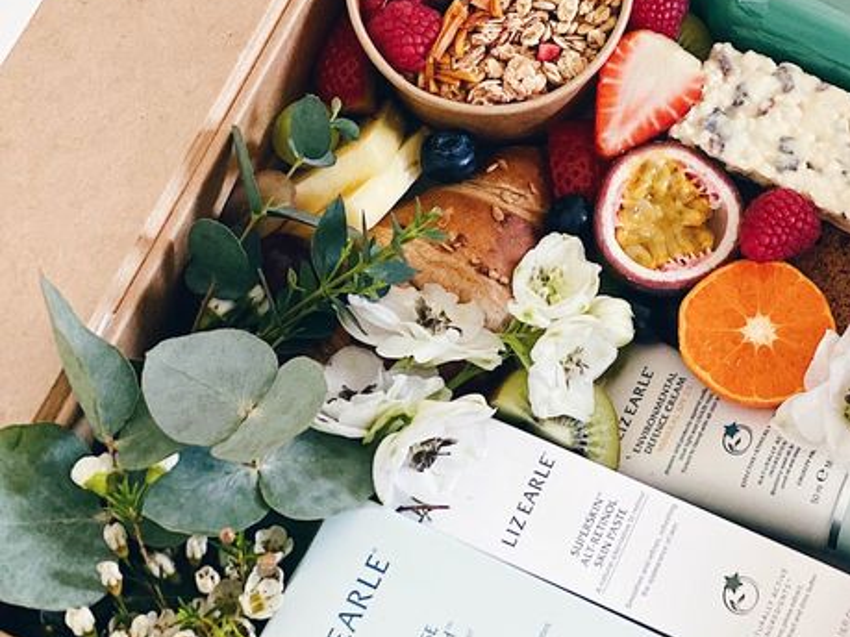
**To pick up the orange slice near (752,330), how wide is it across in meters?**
0.049

